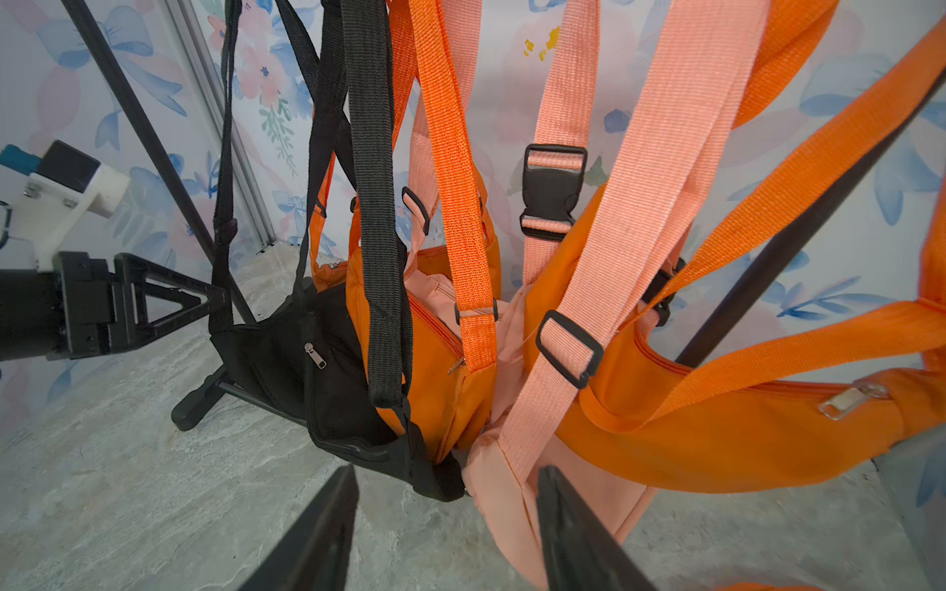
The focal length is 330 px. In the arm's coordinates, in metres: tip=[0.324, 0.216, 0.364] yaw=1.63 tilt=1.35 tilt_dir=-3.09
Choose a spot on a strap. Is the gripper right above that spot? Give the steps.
Strap: at (435, 68)
Where the gripper would land: below the picture
Error right in the picture ≈ -0.011 m
Error up in the picture ≈ 0.179 m
Picture right, in the arm's axes = (cos(yaw), sin(yaw)) = (cos(1.63), sin(1.63)) = (-0.059, 0.998)
Picture up, in the arm's axes = (-sin(yaw), cos(yaw)) = (-0.998, -0.059)
Move = error right · picture right + error up · picture up = -0.011 · (-0.059, 0.998) + 0.179 · (-0.998, -0.059) = (-0.178, -0.022) m
Target = tip + move = (0.324, 0.216) + (-0.178, -0.022) = (0.146, 0.194) m
Distance to move = √((-0.178)² + (-0.022)²) = 0.179 m
Lined up (within 0.02 m)? 0.179 ≥ 0.02, so no
